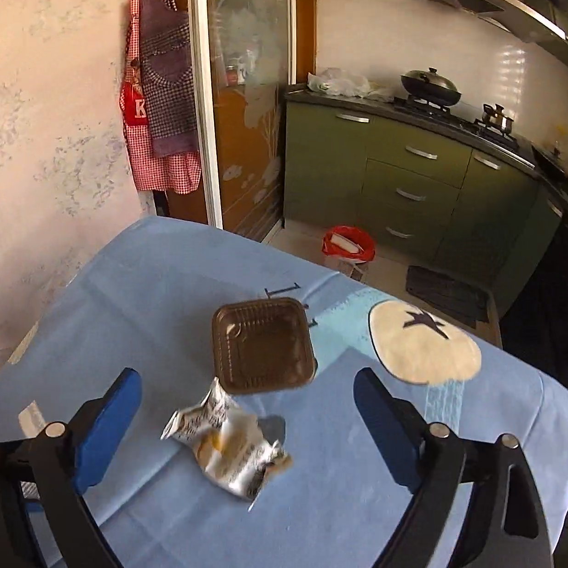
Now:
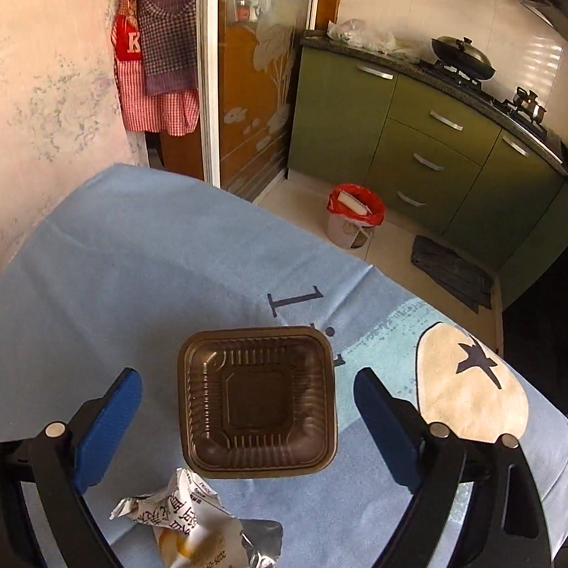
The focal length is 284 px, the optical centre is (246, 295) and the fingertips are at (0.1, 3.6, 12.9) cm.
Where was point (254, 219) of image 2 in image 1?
[253, 248]
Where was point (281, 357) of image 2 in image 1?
[274, 320]
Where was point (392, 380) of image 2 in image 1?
[352, 332]
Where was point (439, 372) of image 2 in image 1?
[388, 327]
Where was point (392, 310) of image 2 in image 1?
[350, 293]
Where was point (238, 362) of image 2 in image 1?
[248, 325]
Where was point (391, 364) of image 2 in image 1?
[350, 323]
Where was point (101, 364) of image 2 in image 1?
[153, 343]
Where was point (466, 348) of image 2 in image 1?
[414, 314]
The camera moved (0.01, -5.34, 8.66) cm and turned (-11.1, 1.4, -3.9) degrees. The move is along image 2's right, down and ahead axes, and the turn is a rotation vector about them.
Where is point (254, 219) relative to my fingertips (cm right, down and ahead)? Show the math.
Same point in image 1: (253, 248)
Lens distortion: small
Without the rotation = (253, 248) rotated by (11.1, -1.4, 3.9) degrees = (252, 189)
Shift in y = 189 - 219 = -30 px
Pixels from centre = 189 - 295 = -106 px
Depth = (focal length × move down - pixels from centre × move ahead) / shift = (284 × (-5.34) - (-106) × 8.66) / (-30) = (-1516.56 - (-917.96)) / (-30) = -598.6 / (-30) = 20.0 cm
Right of the camera = (x - centre x) × depth / focal length = (254 - 246) × 20.0 / 284 = 0.6 cm
Down from the camera = (y - centre y) × depth / focal length = (219 - 295) × 20.0 / 284 = -5.4 cm
Offset = (right, down, depth) - fingertips = (0.6, -5.4, 20.0) - (0.1, 3.6, 12.9) = (0.5, -9.0, 7.1) cm
Between the fingers? no
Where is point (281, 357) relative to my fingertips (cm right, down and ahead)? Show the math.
Same point in image 1: (274, 320)
Lens distortion: small
Without the rotation = (274, 320) rotated by (11.1, -1.4, 3.9) degrees = (267, 266)
Shift in y = 266 - 357 = -91 px
Pixels from centre = 266 - 295 = -29 px
Depth = (focal length × move down - pixels from centre × move ahead) / shift = (284 × (-5.34) - (-29) × 8.66) / (-91) = (-1516.56 - (-251.14)) / (-91) = -1265.42 / (-91) = 13.9 cm
Right of the camera = (x - centre x) × depth / focal length = (281 - 246) × 13.9 / 284 = 1.7 cm
Down from the camera = (y - centre y) × depth / focal length = (357 - 295) × 13.9 / 284 = 3.0 cm
Offset = (right, down, depth) - fingertips = (1.7, 3.0, 13.9) - (0.1, 3.6, 12.9) = (1.6, -0.6, 1.0) cm
Between the fingers? maybe
